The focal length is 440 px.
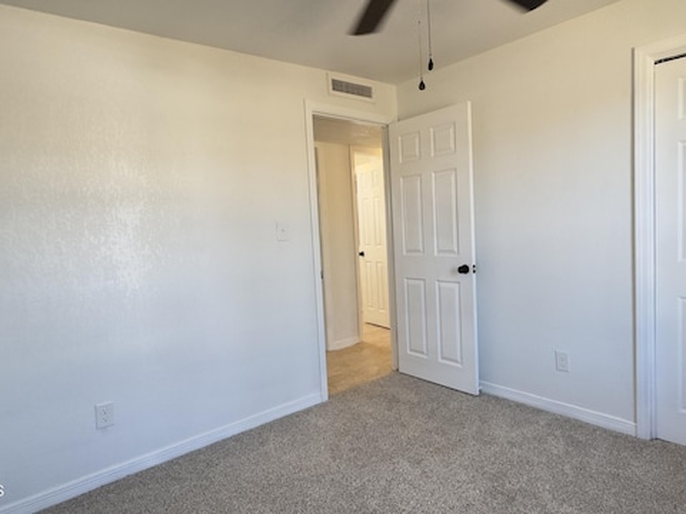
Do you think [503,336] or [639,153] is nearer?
[639,153]

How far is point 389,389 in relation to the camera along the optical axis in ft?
10.8

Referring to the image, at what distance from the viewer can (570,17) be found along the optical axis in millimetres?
2377

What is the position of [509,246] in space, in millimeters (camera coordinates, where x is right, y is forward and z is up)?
(1098, 2838, 70)

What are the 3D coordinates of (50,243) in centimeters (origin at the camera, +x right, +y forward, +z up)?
(-137, 222, 6)

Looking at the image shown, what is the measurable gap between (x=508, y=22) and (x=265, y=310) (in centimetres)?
223

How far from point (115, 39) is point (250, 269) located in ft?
4.61

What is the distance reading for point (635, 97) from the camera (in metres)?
2.18

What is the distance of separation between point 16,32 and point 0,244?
0.97 metres

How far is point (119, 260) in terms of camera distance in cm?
239

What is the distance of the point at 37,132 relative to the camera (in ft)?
7.16

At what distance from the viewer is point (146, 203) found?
2462 millimetres

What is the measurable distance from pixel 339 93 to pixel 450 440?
2.40m

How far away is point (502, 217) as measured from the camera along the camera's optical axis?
2860mm

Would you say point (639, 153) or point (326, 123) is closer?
point (639, 153)

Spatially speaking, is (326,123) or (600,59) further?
(326,123)

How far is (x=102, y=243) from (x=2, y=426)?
3.00ft

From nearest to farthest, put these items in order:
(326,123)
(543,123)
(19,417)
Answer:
(19,417), (543,123), (326,123)

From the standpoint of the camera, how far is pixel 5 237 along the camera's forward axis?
2.11 m

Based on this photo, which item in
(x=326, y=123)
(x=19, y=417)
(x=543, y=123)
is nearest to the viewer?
(x=19, y=417)

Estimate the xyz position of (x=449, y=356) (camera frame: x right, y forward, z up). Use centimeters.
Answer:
(78, 317, -72)

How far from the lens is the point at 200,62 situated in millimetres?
2626

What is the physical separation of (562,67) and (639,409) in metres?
1.96
